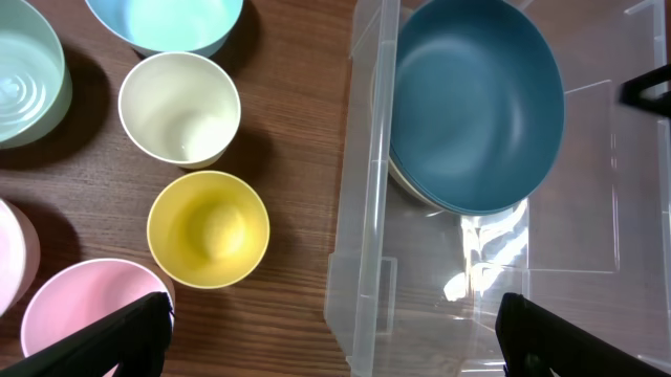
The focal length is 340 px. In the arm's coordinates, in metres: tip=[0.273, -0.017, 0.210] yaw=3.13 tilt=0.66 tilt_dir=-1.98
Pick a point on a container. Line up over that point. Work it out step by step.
Container: pixel (427, 263)
Spot straight below the gripper: (264, 259)
Offset right in the image ~ 0.167 m
Offset up in the image ~ -0.005 m
Image right, in the arm's axes = (cos(yaw), sin(yaw)) = (cos(3.13), sin(3.13)) = (-1.000, 0.012)
Image up, in the arm's axes = (-sin(yaw), cos(yaw)) = (-0.012, -1.000)
Move = offset right * image right + offset up * image up = 0.167 * (-1.000, 0.012) + (-0.005) * (-0.012, -1.000) = (-0.167, 0.007) m
Goal = tip + move = (0.273, -0.017) + (-0.167, 0.007) = (0.106, -0.010) m
Distance to move = sqrt((-0.167)**2 + 0.007**2) = 0.167 m
Lined up already (within 0.02 m)? 0.167 >= 0.02, so no
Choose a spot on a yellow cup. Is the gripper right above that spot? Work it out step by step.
Yellow cup: pixel (208, 225)
Spot straight below the gripper: (264, 259)
Offset right in the image ~ -0.049 m
Offset up in the image ~ 0.029 m
Image right, in the arm's axes = (cos(yaw), sin(yaw)) = (cos(3.13), sin(3.13)) = (-1.000, 0.012)
Image up, in the arm's axes = (-sin(yaw), cos(yaw)) = (-0.012, -1.000)
Move = offset right * image right + offset up * image up = -0.049 * (-1.000, 0.012) + 0.029 * (-0.012, -1.000) = (0.049, -0.030) m
Goal = tip + move = (0.273, -0.017) + (0.049, -0.030) = (0.322, -0.047) m
Distance to move = sqrt(0.049**2 + (-0.030)**2) = 0.057 m
Lined up (within 0.02 m)? 0.057 >= 0.02, so no
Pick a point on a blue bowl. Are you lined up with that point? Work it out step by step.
Blue bowl: pixel (161, 25)
Spot straight below the gripper: (264, 259)
Offset right in the image ~ -0.100 m
Offset up in the image ~ 0.209 m
Image right, in the arm's axes = (cos(yaw), sin(yaw)) = (cos(3.13), sin(3.13)) = (-1.000, 0.012)
Image up, in the arm's axes = (-sin(yaw), cos(yaw)) = (-0.012, -1.000)
Move = offset right * image right + offset up * image up = -0.100 * (-1.000, 0.012) + 0.209 * (-0.012, -1.000) = (0.097, -0.210) m
Goal = tip + move = (0.273, -0.017) + (0.097, -0.210) = (0.370, -0.227) m
Distance to move = sqrt(0.097**2 + (-0.210)**2) = 0.231 m
Lined up (within 0.02 m)? 0.231 >= 0.02, so no
